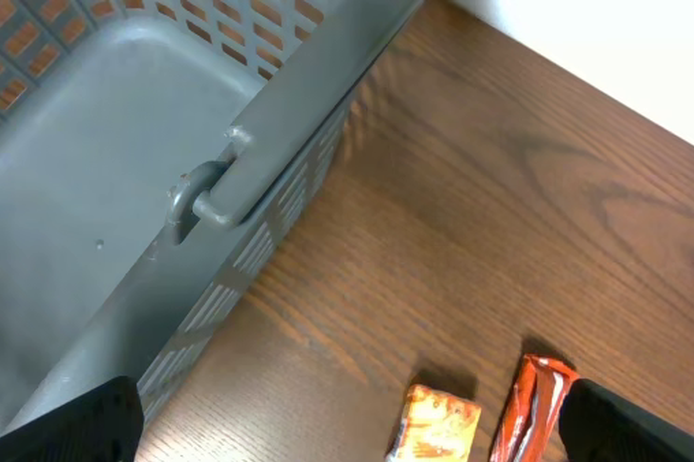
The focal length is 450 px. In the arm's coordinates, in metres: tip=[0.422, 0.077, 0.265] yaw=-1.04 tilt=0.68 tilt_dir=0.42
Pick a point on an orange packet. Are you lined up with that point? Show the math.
Orange packet: at (428, 457)
Going straight down, the gripper lands at: (316, 361)
Error right in the image ~ 0.082 m
Error up in the image ~ -0.066 m
Image right, in the arm's axes = (cos(yaw), sin(yaw)) = (cos(-1.04), sin(-1.04)) = (0.506, -0.862)
Image up, in the arm's axes = (-sin(yaw), cos(yaw)) = (0.862, 0.506)
Move = error right * image right + error up * image up = 0.082 * (0.506, -0.862) + (-0.066) * (0.862, 0.506) = (-0.015, -0.104) m
Goal = tip + move = (0.422, 0.077) + (-0.015, -0.104) = (0.407, -0.027) m
Distance to move = sqrt((-0.015)**2 + (-0.104)**2) = 0.105 m
Lined up (within 0.02 m)? 0.105 >= 0.02, so no
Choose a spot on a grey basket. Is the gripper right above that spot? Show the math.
Grey basket: at (118, 164)
Going straight down, the gripper lands at: (316, 361)
Error right in the image ~ -0.154 m
Error up in the image ~ 0.146 m
Image right, in the arm's axes = (cos(yaw), sin(yaw)) = (cos(-1.04), sin(-1.04)) = (0.506, -0.862)
Image up, in the arm's axes = (-sin(yaw), cos(yaw)) = (0.862, 0.506)
Move = error right * image right + error up * image up = -0.154 * (0.506, -0.862) + 0.146 * (0.862, 0.506) = (0.048, 0.207) m
Goal = tip + move = (0.422, 0.077) + (0.048, 0.207) = (0.470, 0.284) m
Distance to move = sqrt(0.048**2 + 0.207**2) = 0.212 m
Lined up (within 0.02 m)? 0.212 >= 0.02, so no
